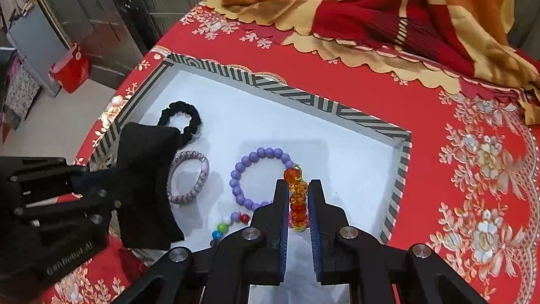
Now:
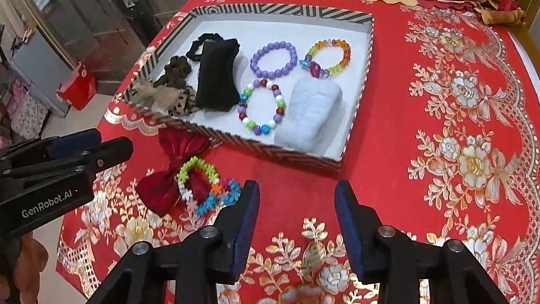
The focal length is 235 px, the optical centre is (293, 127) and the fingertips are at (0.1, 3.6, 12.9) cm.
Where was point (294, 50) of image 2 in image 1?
[293, 167]
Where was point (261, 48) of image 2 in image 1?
[247, 155]
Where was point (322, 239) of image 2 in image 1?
out of view
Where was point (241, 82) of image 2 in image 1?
[212, 212]
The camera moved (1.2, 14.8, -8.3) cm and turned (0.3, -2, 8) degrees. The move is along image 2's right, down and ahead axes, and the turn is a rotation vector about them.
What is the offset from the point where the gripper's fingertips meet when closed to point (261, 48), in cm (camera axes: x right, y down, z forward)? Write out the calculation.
In image 1: (247, 155)
Lens distortion: small
With the camera's turn undone = (247, 155) rotated by (-0.3, 2, -8) degrees = (260, 162)
Shift in y = 162 - 48 = 114 px
Pixels from centre = 162 - 127 = 35 px
Depth = (focal length * move down - pixels from centre * move ahead) / shift = (235 * 14.8 - 35 * (-8.3)) / 114 = (3478 - (-290.5)) / 114 = 3768.5 / 114 = 33.1 cm
Right of the camera: about -4.8 cm
Down from the camera: about -11.6 cm
Offset = (right, down, depth) - fingertips = (-4.8, -11.6, 33.1) - (0.1, 3.6, 12.9) = (-4.9, -15.2, 20.2) cm
Would closing now pinch that exact spot? no
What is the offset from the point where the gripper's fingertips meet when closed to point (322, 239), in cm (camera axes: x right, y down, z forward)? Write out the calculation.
In image 1: out of view, so can't triangulate
Depth: about 19.8 cm
Right of the camera: about 2.7 cm
Down from the camera: about 10.3 cm
Offset = (right, down, depth) - fingertips = (2.7, 10.3, 19.8) - (0.1, 3.6, 12.9) = (2.6, 6.7, 6.9) cm
Would closing now pinch that exact spot? no
